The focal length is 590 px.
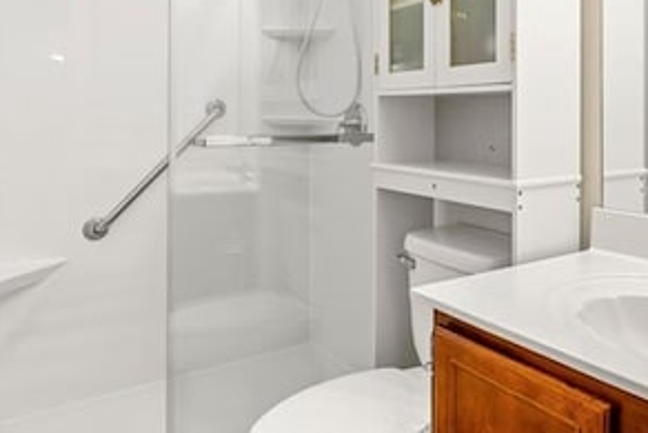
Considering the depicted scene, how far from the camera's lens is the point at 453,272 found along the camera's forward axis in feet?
4.94

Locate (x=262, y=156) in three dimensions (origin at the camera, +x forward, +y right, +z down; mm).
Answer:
(2061, -189, -217)

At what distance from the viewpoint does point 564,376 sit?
2.77 feet

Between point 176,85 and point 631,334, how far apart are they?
1.48 meters

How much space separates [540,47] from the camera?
4.07 ft

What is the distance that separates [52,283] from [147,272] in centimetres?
32

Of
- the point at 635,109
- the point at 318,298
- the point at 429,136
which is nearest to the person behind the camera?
the point at 635,109

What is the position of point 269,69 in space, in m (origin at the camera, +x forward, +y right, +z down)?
(1.98, -0.17, -0.50)

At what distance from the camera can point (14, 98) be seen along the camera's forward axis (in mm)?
2346

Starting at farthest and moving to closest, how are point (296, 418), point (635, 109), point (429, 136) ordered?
point (429, 136) → point (296, 418) → point (635, 109)

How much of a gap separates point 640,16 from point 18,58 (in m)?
2.14

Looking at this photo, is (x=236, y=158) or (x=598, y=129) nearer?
(x=598, y=129)

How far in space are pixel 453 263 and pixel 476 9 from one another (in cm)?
64

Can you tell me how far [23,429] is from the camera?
2.41 meters

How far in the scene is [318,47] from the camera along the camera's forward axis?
6.53 ft

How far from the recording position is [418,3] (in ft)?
5.09

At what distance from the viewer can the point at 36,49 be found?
2.34 m

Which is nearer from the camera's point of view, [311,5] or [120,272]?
[311,5]

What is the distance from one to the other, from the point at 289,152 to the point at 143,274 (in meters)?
0.86

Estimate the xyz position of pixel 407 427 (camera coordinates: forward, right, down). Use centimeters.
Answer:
(140, 20, 46)

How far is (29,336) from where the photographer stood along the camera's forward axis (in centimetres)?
246

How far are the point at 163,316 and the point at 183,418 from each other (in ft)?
2.19

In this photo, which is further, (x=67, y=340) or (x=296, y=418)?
(x=67, y=340)
